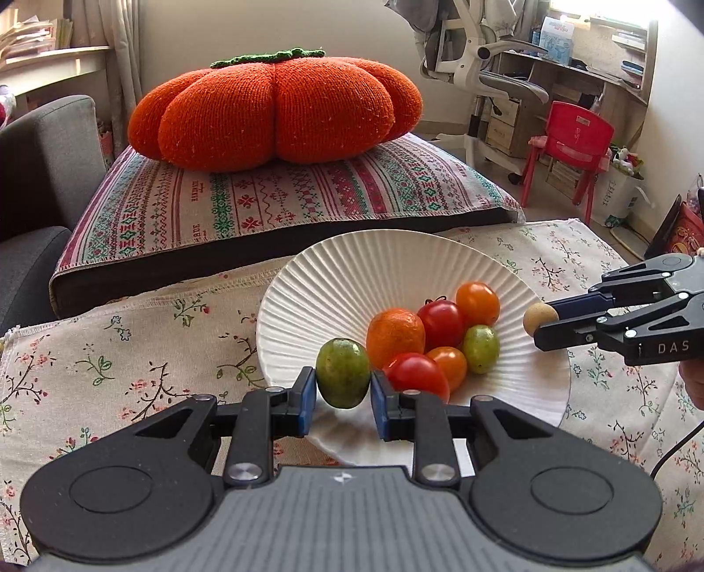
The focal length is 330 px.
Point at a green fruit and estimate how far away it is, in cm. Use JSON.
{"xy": [343, 362], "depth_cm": 14.6}
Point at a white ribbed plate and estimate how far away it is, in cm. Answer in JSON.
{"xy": [328, 292], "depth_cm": 23.7}
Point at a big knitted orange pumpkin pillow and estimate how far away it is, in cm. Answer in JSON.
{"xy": [297, 106], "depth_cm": 24.9}
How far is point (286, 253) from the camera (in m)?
0.296
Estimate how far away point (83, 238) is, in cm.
24.1
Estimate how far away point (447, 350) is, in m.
0.200
